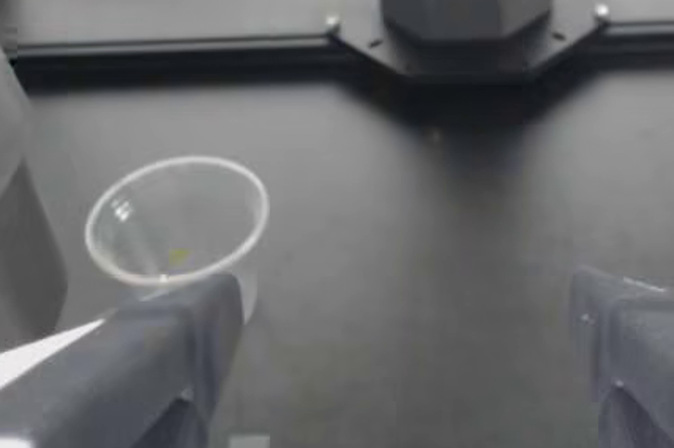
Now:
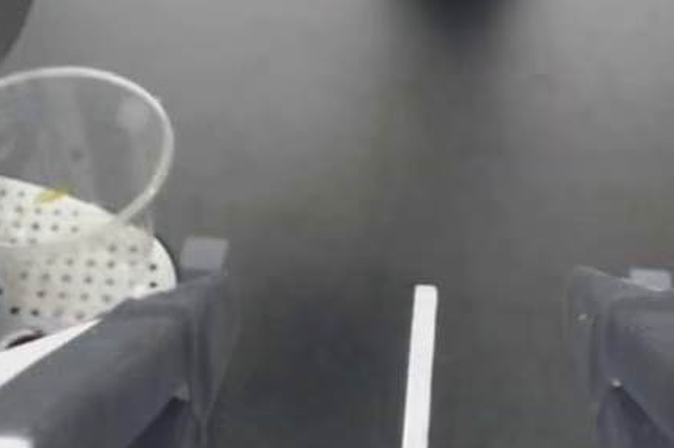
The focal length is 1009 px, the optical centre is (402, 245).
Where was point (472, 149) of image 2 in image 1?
[498, 317]
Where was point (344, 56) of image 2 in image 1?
[369, 235]
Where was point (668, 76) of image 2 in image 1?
out of view
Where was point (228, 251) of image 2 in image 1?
[271, 445]
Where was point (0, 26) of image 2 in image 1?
[39, 309]
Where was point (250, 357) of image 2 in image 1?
out of view
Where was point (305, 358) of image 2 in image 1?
out of view
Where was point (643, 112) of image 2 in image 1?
[660, 263]
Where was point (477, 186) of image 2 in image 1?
[505, 356]
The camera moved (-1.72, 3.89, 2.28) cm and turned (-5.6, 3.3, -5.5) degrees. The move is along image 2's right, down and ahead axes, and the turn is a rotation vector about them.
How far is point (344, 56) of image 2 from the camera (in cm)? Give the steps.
Match in image 1: (369, 235)
Lens distortion: small
With the camera's turn undone = (369, 235) rotated by (5.6, -3.3, 5.5) degrees = (316, 130)
Parallax in y = 130 - 56 = 74 px
Pixels from centre = 130 - 245 = -115 px
Depth = (focal length * move down - pixels from centre * move ahead) / parallax = (1009 * 3.89 - (-115) * 2.28) / 74 = (3925.01 - (-262.2)) / 74 = 4187.21 / 74 = 56.6 cm
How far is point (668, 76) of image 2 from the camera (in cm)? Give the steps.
Match in image 1: out of view, so can't triangulate
Depth by eye ~ 55.5 cm
